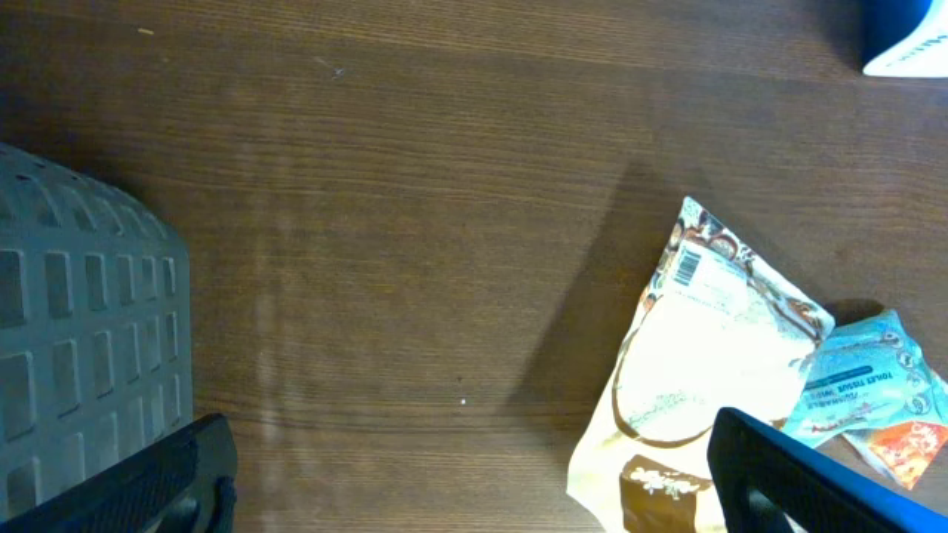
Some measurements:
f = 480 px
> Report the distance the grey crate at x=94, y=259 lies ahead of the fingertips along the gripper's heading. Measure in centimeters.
12 cm
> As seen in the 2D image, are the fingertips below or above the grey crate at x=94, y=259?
below
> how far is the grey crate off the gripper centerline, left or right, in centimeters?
left 17 cm
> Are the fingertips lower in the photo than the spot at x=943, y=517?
no
